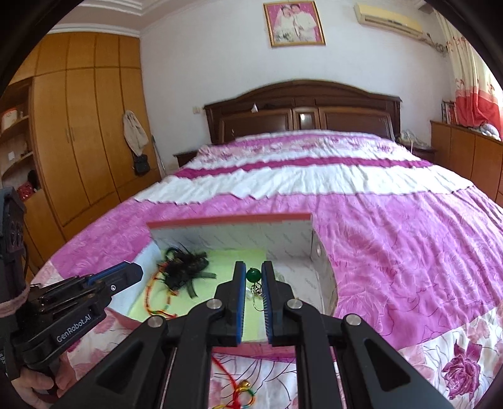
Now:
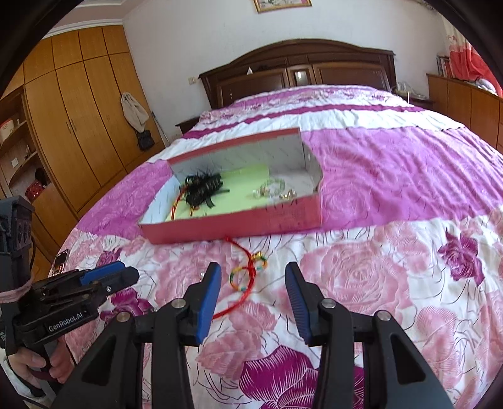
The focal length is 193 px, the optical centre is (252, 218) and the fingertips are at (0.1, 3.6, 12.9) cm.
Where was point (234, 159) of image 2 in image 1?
[225, 238]
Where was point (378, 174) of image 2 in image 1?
[395, 274]
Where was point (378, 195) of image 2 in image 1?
[394, 309]
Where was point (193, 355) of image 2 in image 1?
out of view
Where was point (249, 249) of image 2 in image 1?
[235, 374]
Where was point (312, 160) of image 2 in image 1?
[322, 256]
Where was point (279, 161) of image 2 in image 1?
[279, 246]
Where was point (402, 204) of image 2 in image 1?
[419, 321]
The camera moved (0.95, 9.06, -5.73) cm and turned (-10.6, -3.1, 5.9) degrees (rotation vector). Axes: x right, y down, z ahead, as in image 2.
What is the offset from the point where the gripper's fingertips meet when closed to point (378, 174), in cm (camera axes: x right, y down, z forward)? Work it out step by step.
Same point in image 1: (395, 274)
Lens distortion: too large to triangulate
Estimated depth ~ 26.0 cm
Right of the camera ~ 20.5 cm
Down from the camera ~ -7.2 cm
From the fingertips = (right, down, depth) - fingertips = (20.5, -7.2, 26.0) - (0.1, 3.6, 12.9) = (20.4, -10.8, 13.1) cm
Would the fingertips close on that exact spot? no
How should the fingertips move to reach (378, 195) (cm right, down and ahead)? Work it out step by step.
Same point in image 1: (394, 309)
Lens distortion: too large to triangulate
Estimated depth ~ 22.5 cm
Right of the camera ~ 17.4 cm
Down from the camera ~ -3.2 cm
From the fingertips = (right, down, depth) - fingertips = (17.4, -3.2, 22.5) - (0.1, 3.6, 12.9) = (17.3, -6.8, 9.6) cm
Would the fingertips close on that exact spot? no
